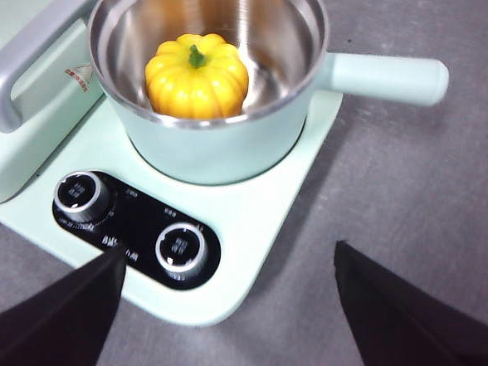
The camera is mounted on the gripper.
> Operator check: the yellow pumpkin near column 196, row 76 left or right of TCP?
left
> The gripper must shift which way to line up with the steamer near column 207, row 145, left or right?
left
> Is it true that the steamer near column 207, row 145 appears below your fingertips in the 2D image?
no
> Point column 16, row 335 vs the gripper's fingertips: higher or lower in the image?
lower
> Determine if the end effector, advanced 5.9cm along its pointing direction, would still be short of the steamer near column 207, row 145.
yes
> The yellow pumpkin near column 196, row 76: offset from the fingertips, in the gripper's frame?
left 2.4cm, up 3.5cm, forward 16.9cm
